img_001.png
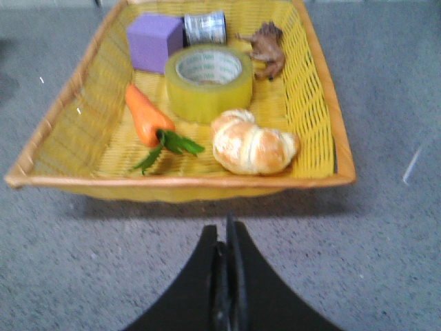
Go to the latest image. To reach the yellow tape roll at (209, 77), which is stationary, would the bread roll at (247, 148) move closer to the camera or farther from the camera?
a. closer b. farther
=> b
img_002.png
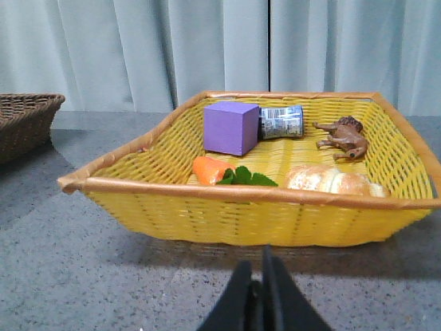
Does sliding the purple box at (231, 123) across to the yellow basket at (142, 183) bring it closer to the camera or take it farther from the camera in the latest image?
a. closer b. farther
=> a
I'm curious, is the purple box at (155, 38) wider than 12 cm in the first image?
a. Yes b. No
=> b
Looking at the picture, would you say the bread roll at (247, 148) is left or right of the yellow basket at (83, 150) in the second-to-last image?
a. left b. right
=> b
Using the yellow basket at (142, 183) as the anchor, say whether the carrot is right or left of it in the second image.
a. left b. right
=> b
